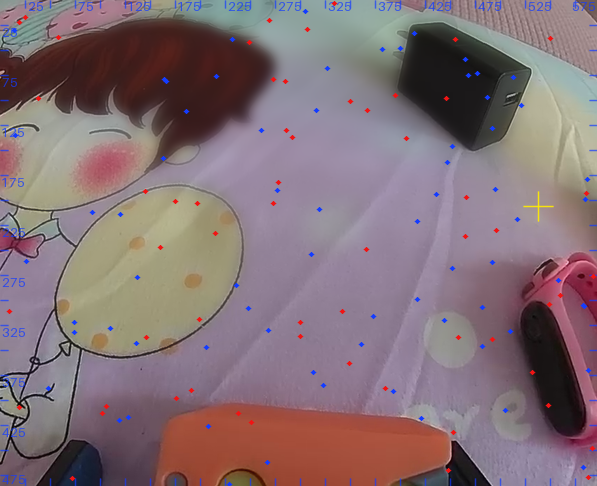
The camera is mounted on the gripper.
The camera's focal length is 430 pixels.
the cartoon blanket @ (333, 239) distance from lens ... 14.4 cm
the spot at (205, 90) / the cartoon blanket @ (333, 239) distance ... 9.4 cm
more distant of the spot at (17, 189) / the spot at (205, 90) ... the spot at (205, 90)
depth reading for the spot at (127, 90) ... 18.0 cm
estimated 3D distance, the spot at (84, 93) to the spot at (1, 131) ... 4.4 cm
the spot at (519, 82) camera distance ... 16.1 cm
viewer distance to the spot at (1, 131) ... 16.4 cm
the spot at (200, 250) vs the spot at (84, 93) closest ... the spot at (200, 250)
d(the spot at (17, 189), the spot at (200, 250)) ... 8.8 cm
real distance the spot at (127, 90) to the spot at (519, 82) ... 17.2 cm
